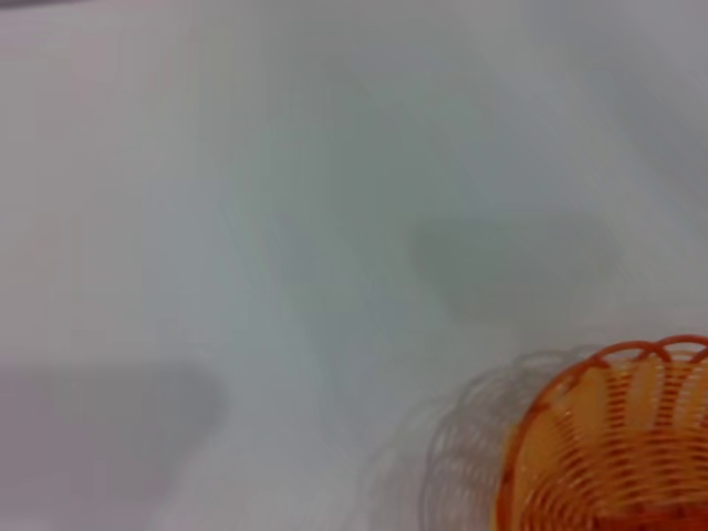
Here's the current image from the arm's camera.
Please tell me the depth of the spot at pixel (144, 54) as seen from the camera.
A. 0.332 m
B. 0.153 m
A.
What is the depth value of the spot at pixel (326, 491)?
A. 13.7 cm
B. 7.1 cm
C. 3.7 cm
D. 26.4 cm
D.
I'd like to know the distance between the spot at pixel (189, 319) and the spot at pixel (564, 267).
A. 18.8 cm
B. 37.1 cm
A.
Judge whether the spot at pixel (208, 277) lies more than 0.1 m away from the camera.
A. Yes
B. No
A.
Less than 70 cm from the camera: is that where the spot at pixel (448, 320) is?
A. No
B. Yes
B.
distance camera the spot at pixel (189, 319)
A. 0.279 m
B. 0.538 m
A.
